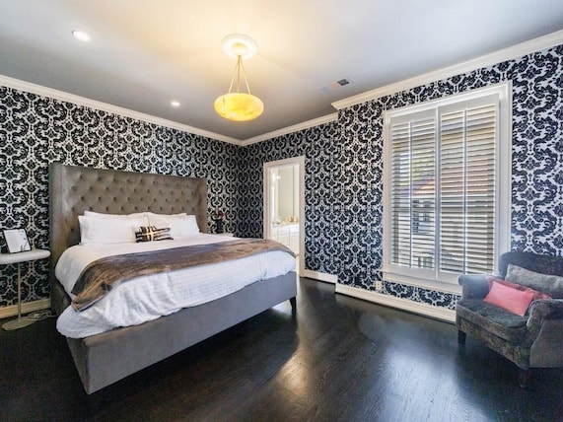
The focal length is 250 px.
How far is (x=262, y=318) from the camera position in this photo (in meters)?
2.91

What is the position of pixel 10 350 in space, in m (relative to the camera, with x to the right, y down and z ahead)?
(-2.41, 1.24, 2.11)

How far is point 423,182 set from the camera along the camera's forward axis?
312 centimetres

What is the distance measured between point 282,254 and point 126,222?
2.13 m

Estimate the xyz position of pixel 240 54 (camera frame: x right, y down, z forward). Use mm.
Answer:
(-392, -1446, 2324)

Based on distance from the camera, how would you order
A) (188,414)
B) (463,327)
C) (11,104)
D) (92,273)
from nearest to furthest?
(188,414)
(92,273)
(463,327)
(11,104)

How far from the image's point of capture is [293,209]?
23.7 ft

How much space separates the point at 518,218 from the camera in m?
2.59

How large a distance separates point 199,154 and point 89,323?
3.75m

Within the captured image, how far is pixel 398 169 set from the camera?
3308 mm

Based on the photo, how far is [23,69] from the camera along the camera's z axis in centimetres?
259

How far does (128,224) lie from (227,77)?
89.2 inches

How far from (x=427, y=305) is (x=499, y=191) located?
1.44m

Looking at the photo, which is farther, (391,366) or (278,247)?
(278,247)

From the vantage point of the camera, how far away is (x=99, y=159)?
3490 millimetres

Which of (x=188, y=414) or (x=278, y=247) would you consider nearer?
(x=188, y=414)

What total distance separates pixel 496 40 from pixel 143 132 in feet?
14.7

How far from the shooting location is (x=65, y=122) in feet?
10.4

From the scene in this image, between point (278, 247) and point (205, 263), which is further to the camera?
point (278, 247)

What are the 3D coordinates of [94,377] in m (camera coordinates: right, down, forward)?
(-1.15, 1.02, 1.49)

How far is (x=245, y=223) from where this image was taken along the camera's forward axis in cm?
552

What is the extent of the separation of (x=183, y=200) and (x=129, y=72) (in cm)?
219

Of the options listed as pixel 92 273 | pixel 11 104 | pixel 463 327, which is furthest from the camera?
pixel 11 104
